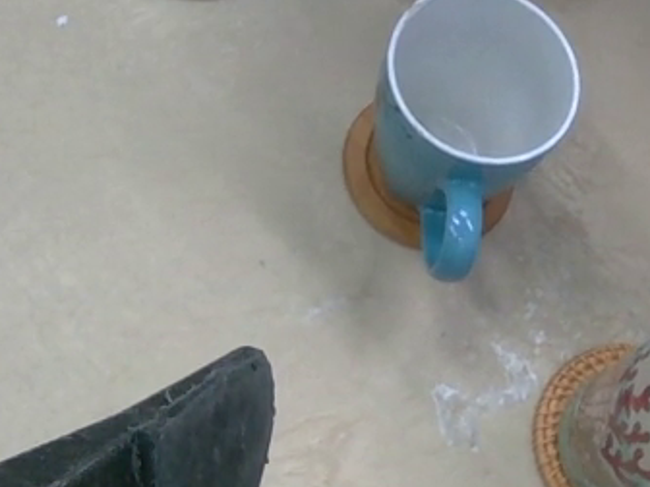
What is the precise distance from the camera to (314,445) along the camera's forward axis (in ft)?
1.294

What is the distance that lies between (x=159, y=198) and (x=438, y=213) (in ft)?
0.436

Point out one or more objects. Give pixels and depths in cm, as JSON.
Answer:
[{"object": "woven coaster", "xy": [550, 431], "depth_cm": 40.1}, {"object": "orange coaster", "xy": [366, 186], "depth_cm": 43.2}, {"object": "light blue cup", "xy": [476, 99], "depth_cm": 38.8}]

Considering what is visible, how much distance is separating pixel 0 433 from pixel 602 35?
374mm

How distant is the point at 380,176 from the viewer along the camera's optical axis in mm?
430

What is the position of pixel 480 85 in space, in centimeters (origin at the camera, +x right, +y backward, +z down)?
(7.1, -38.2, -7.2)

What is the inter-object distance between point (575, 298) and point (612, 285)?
2.4 cm

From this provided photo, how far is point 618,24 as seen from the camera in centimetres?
49.0

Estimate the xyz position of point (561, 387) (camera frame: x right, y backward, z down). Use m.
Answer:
(0.119, -0.410, 0.073)

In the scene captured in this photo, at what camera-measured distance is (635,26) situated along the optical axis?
49.1 cm

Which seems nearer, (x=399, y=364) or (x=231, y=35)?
(x=399, y=364)

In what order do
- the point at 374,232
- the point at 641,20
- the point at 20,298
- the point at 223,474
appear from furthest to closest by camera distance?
the point at 641,20 > the point at 374,232 > the point at 20,298 > the point at 223,474

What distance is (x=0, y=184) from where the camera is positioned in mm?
419

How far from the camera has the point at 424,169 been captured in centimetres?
35.4

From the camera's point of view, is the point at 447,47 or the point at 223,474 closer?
the point at 223,474

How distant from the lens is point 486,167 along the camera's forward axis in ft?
1.079

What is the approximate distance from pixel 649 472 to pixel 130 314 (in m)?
0.238

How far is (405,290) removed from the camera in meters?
0.422
